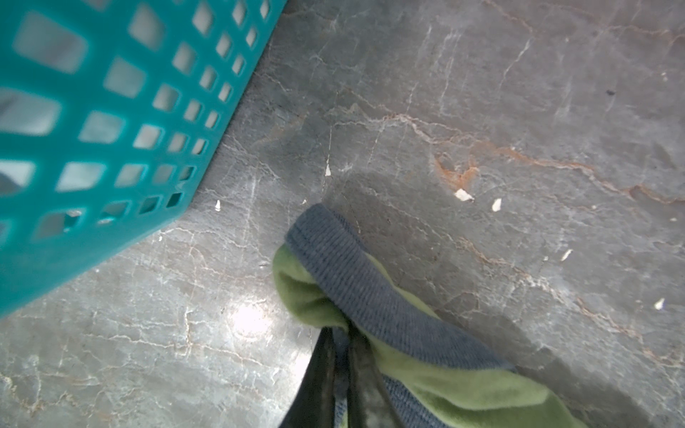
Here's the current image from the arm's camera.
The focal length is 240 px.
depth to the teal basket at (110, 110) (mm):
51
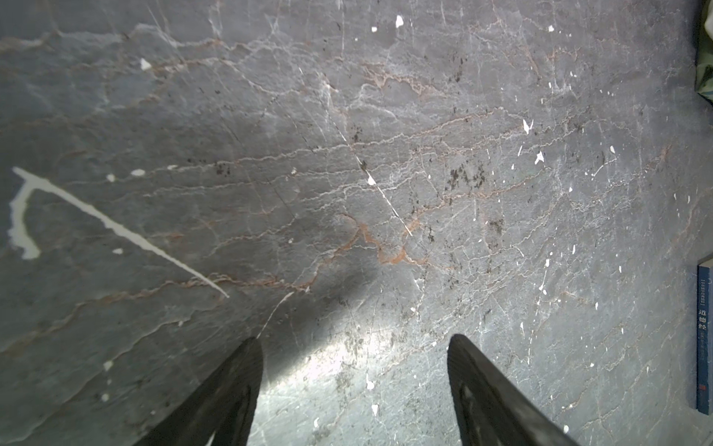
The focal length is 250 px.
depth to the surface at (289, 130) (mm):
102
